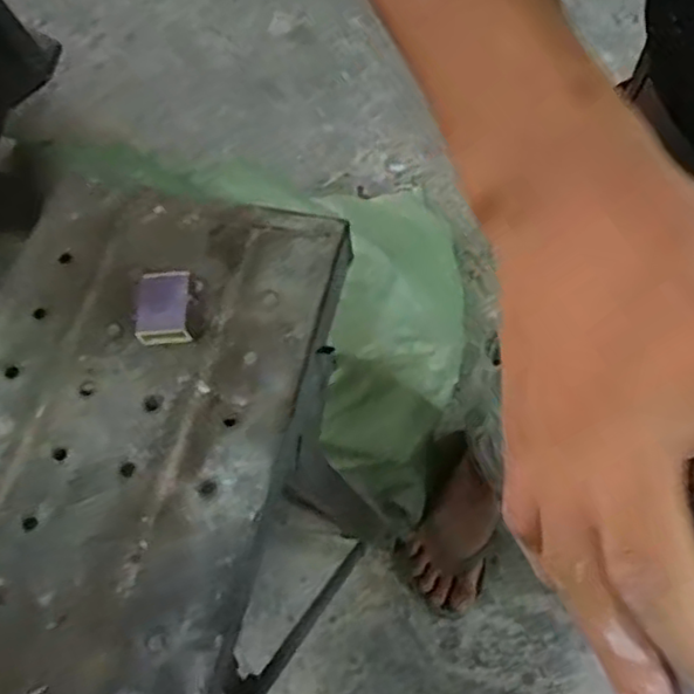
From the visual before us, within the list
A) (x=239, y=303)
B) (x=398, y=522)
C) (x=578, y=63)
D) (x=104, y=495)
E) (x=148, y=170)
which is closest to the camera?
(x=578, y=63)

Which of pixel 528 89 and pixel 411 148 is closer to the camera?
pixel 528 89

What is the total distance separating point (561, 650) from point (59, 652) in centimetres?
82.7

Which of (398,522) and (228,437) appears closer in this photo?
(228,437)

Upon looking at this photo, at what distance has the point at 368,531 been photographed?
1.123m

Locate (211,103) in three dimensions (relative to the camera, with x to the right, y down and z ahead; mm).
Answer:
(-268, -480, 1529)

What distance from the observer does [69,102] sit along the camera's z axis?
5.029ft

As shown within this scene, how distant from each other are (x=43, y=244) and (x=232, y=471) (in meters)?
0.247

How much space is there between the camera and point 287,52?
159.7 cm

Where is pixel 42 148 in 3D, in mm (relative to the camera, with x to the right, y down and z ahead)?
(-519, -339, 1322)

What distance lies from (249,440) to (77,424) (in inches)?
5.05

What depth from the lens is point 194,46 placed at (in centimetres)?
161.9

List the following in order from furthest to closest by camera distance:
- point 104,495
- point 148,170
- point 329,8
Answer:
1. point 329,8
2. point 148,170
3. point 104,495

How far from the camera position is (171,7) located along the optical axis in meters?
1.670

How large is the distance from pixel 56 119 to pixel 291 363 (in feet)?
3.750

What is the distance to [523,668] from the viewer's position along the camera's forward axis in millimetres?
1106

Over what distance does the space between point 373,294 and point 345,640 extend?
50.7 centimetres

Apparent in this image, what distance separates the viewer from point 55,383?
0.568 metres

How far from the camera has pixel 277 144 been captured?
1.476 m

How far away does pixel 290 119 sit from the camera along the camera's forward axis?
4.930 feet

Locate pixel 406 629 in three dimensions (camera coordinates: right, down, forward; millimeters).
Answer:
(88, 416, 1136)

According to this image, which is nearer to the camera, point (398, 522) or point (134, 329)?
point (134, 329)

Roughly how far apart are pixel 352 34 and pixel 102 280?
1.187m
